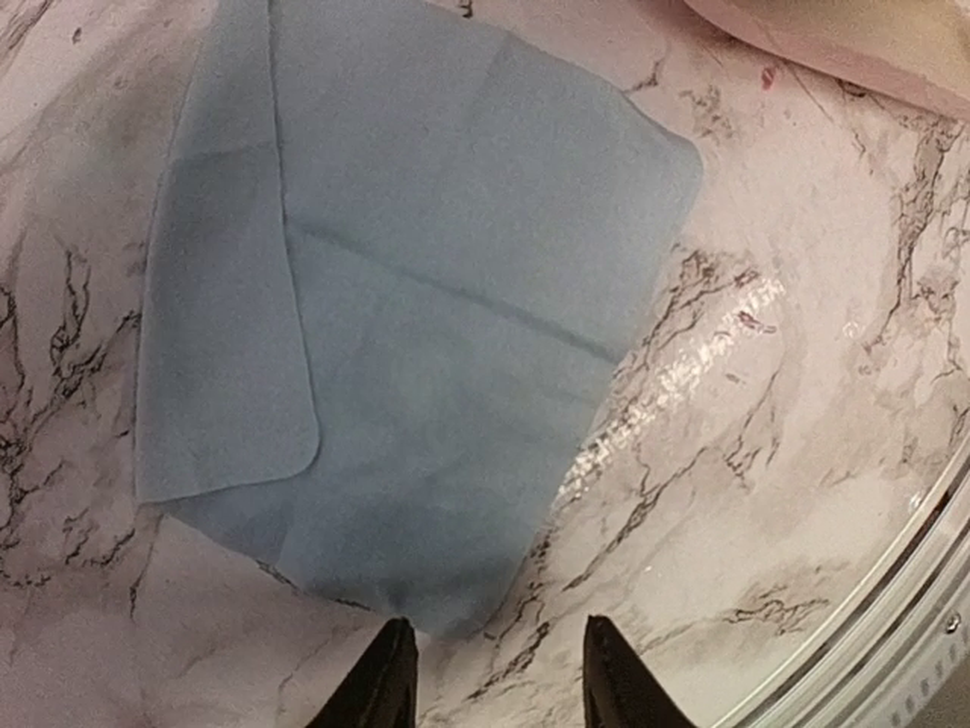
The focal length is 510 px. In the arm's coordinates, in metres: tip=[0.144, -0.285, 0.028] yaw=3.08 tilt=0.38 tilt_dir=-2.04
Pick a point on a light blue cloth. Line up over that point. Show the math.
Light blue cloth: pixel (419, 219)
Spot straight below the gripper: (486, 594)
Error right in the image ≈ -0.012 m
Error up in the image ≈ 0.084 m
Image right, in the arm's axes = (cos(yaw), sin(yaw)) = (cos(3.08), sin(3.08)) = (-0.998, 0.062)
Image up, in the arm's axes = (-sin(yaw), cos(yaw)) = (-0.062, -0.998)
Move = error right · image right + error up · image up = -0.012 · (-0.998, 0.062) + 0.084 · (-0.062, -0.998) = (0.007, -0.085) m
New position = tip + move = (0.144, -0.285) + (0.007, -0.085) = (0.151, -0.370) m
Distance to move = √(0.007² + (-0.085)²) = 0.085 m
Lined up to begin with (within 0.02 m)? 0.085 ≥ 0.02, so no
